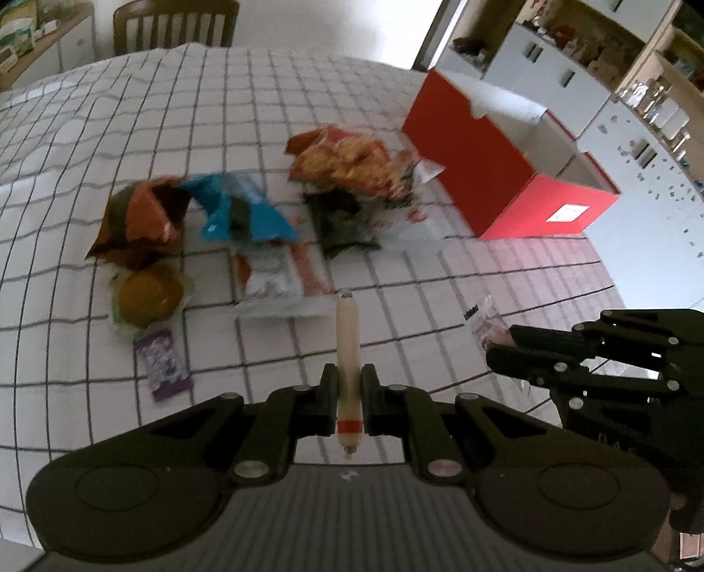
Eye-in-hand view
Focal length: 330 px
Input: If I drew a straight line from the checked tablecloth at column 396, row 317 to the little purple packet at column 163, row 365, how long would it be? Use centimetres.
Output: 18 cm
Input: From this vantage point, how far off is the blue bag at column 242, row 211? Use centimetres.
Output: 20 cm
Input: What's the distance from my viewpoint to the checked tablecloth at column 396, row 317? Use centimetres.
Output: 27 cm
